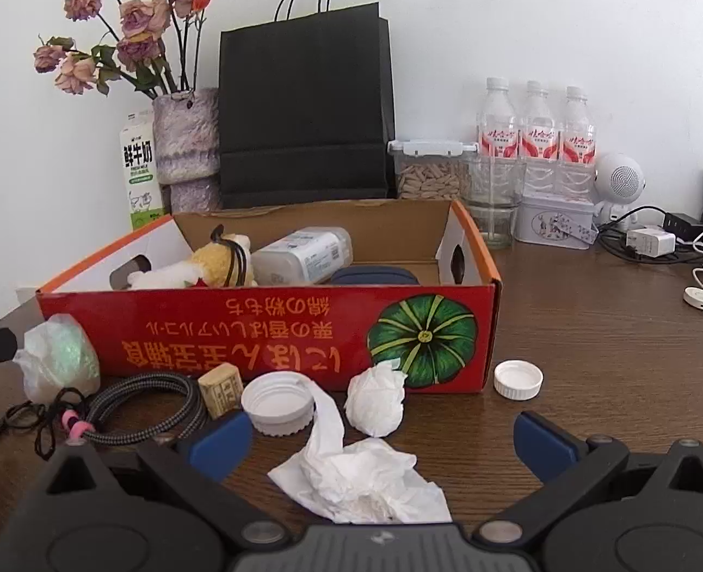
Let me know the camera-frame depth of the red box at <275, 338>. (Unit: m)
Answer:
In this image, the depth of the red box at <275, 338> is roughly 0.225 m.
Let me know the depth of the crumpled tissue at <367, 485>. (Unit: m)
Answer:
In this image, the depth of the crumpled tissue at <367, 485> is roughly 0.151 m.
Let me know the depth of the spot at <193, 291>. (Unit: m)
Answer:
In this image, the depth of the spot at <193, 291> is roughly 0.218 m.
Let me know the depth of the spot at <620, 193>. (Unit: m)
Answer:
In this image, the depth of the spot at <620, 193> is roughly 0.498 m.
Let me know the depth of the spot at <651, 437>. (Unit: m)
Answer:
In this image, the depth of the spot at <651, 437> is roughly 0.170 m.
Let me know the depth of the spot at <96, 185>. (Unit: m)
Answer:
In this image, the depth of the spot at <96, 185> is roughly 0.788 m.
